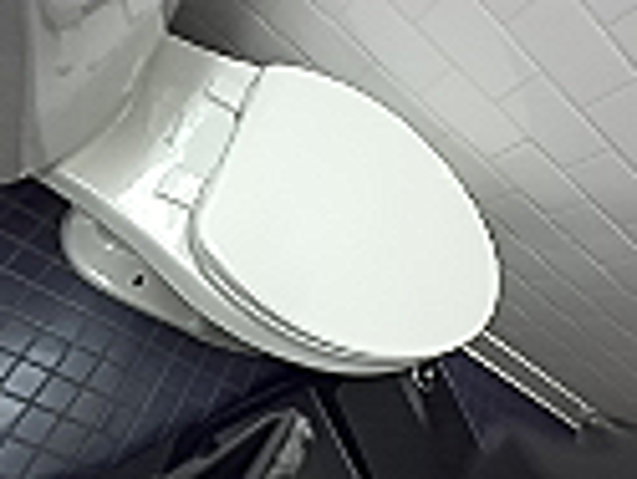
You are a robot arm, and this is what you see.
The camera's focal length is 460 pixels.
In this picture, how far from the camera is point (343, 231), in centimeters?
Close to 56.1 cm.

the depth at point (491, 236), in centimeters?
The depth is 84.7 cm.

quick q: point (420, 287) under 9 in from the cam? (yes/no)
no

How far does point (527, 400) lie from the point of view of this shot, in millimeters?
It's roughly 1306 mm from the lens.

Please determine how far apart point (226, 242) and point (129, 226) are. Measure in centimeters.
The distance is about 10.2 cm.

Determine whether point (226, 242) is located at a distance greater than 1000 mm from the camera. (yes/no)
no

